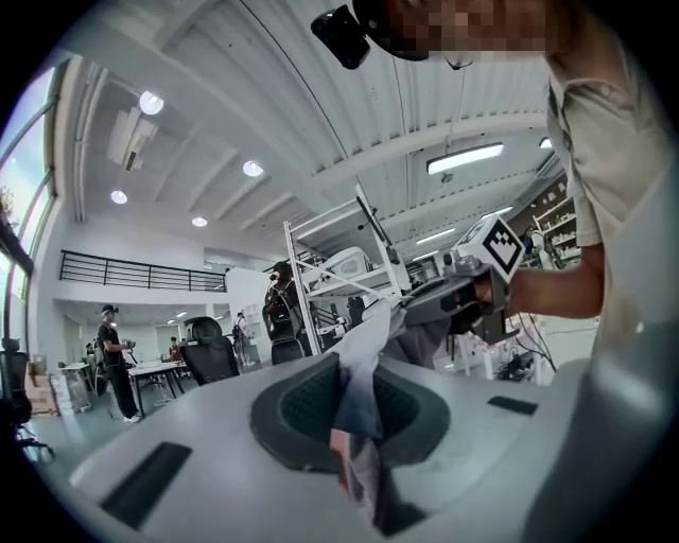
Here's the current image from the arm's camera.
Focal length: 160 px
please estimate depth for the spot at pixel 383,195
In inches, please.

100.2 in.

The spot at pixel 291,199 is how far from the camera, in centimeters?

626.0 cm.

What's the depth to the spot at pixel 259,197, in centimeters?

562.1 cm.

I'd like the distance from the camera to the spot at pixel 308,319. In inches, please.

38.4 in.

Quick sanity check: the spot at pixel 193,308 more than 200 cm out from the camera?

Yes.

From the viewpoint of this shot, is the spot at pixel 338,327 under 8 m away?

Yes.

